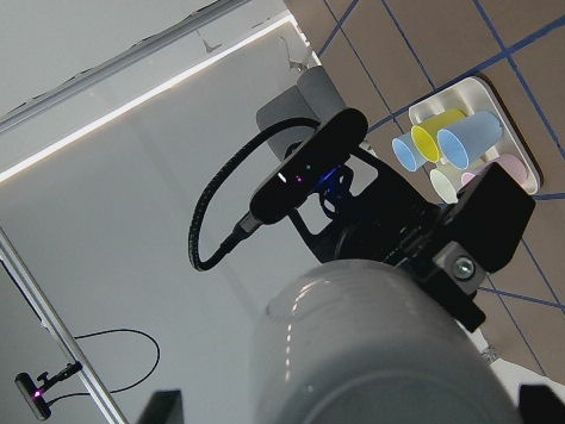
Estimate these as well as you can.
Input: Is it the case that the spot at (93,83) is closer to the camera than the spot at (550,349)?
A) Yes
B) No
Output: B) No
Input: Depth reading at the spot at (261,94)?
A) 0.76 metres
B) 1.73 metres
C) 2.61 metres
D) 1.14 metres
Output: C) 2.61 metres
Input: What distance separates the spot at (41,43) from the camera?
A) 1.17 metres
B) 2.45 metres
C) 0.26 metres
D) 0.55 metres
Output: B) 2.45 metres
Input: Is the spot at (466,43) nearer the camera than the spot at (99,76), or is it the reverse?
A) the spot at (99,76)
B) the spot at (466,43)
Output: B) the spot at (466,43)
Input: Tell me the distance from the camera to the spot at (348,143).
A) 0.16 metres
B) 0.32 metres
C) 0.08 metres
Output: B) 0.32 metres
